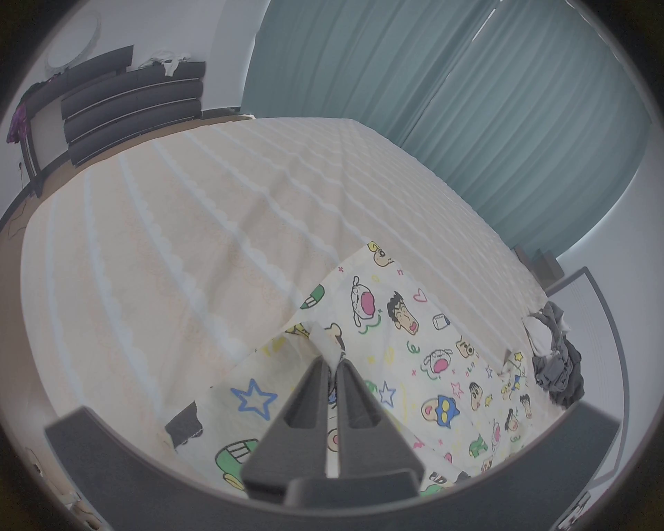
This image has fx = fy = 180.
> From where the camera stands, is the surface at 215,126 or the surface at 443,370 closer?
the surface at 443,370
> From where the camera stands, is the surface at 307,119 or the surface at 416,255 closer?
the surface at 416,255
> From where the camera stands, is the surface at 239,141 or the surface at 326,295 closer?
the surface at 326,295
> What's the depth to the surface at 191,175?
roughly 21.5 cm
